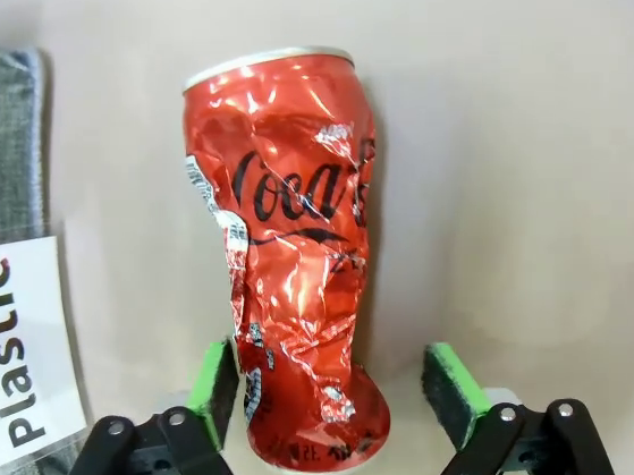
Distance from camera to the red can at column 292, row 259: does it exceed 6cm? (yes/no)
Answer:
Yes.
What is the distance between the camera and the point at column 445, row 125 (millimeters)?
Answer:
133mm or so.
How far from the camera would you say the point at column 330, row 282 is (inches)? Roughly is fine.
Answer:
About 4in from the camera.
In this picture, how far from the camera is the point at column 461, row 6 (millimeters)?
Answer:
The depth is 124mm.
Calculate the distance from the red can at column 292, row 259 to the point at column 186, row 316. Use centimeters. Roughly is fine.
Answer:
Somewhere around 8cm.
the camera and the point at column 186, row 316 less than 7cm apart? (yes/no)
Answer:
No.
